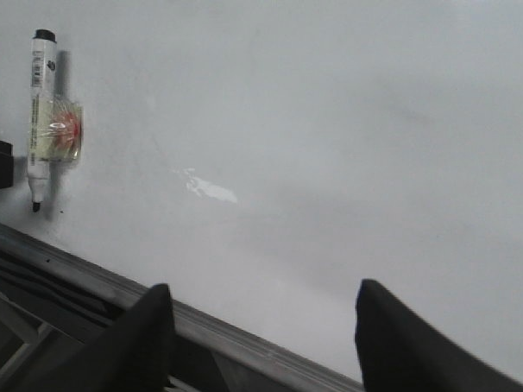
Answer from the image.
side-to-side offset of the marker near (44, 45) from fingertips Left by 15.9 centimetres
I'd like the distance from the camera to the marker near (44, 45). 30.9 centimetres
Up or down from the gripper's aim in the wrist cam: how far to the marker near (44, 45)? Up by 6.6 centimetres
